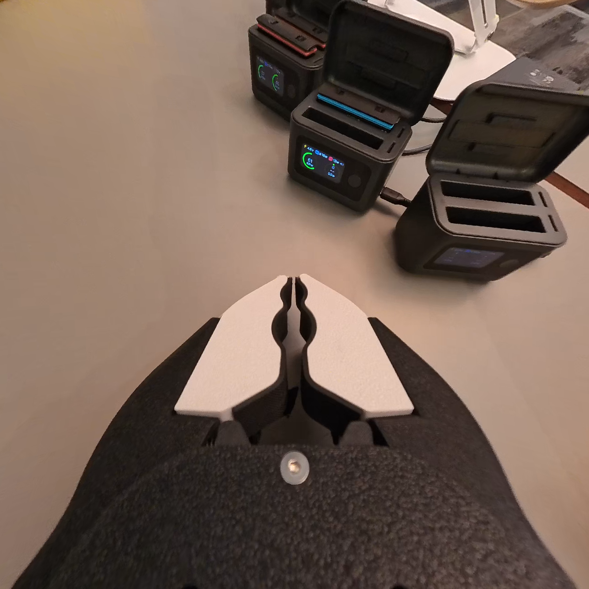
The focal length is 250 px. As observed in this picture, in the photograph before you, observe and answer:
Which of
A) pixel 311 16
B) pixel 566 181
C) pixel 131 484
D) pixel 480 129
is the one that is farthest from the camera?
pixel 566 181

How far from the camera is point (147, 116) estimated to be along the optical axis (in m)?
0.223

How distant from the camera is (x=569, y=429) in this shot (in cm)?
14.4

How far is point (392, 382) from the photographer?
0.071 metres

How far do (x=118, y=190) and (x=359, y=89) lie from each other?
192 mm

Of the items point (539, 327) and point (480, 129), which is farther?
point (539, 327)

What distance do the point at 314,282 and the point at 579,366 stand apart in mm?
187

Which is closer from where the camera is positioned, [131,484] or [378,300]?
[131,484]

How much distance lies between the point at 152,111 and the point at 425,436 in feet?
1.006

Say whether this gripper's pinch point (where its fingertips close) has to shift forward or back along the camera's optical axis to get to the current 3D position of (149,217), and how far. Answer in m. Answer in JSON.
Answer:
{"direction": "forward", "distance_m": 0.036}

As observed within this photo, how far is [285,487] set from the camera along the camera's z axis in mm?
47

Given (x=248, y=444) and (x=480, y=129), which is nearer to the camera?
(x=248, y=444)

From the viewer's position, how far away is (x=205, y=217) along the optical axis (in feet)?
0.605

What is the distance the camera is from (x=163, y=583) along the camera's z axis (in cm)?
3.7

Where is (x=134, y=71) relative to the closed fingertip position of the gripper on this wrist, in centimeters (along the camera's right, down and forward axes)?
(-16.0, -21.4, 10.3)

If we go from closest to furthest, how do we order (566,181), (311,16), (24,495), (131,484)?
(131,484) → (24,495) → (311,16) → (566,181)

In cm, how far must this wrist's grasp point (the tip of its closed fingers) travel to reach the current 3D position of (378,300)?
6.3

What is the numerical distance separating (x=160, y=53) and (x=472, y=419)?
0.397 m

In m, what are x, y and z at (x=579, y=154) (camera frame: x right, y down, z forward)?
(0.286, -0.141, 0.248)

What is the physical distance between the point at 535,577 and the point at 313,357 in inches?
2.24

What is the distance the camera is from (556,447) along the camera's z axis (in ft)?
0.458

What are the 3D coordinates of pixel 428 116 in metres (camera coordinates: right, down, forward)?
(0.138, -0.183, 0.254)

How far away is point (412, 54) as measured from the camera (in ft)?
0.471

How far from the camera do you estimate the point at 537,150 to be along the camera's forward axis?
0.148 m

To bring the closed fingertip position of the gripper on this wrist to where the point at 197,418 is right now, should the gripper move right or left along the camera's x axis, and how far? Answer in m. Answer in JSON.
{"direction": "left", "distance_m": 0.025}

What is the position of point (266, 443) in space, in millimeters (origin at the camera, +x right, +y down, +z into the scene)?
(-15, 79, 131)
